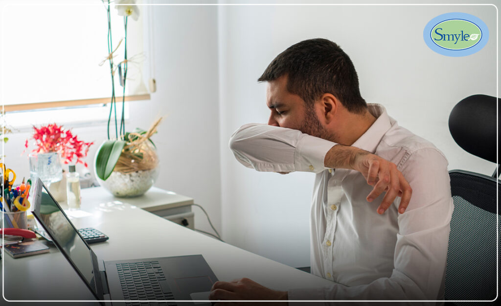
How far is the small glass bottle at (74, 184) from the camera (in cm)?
159.7
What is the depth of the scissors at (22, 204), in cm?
125.8
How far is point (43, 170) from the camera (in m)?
1.589
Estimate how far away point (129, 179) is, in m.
1.777
